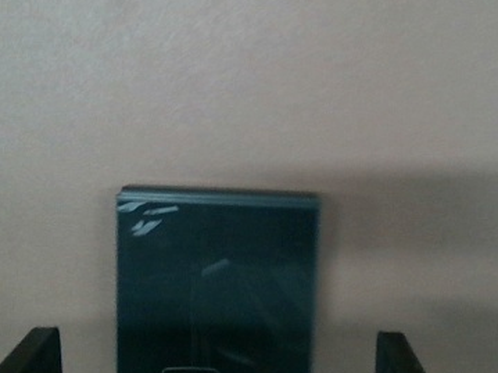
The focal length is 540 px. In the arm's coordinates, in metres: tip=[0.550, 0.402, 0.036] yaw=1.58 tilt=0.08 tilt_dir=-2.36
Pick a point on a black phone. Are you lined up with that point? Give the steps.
Black phone: at (215, 300)
Going straight down, the gripper lands at: (232, 311)
Error right in the image ≈ -0.006 m
Error up in the image ≈ 0.004 m
Image right, in the arm's axes = (cos(yaw), sin(yaw)) = (cos(1.58), sin(1.58)) = (-0.009, 1.000)
Image up, in the arm's axes = (-sin(yaw), cos(yaw)) = (-1.000, -0.009)
Move = error right × image right + error up × image up = -0.006 × (-0.009, 1.000) + 0.004 × (-1.000, -0.009) = (-0.004, -0.006) m
New position = tip + move = (0.550, 0.402) + (-0.004, -0.006) = (0.546, 0.396) m
Length of the move = √((-0.004)² + (-0.006)²) = 0.007 m
Lined up (within 0.02 m)? 0.007 < 0.02, so yes
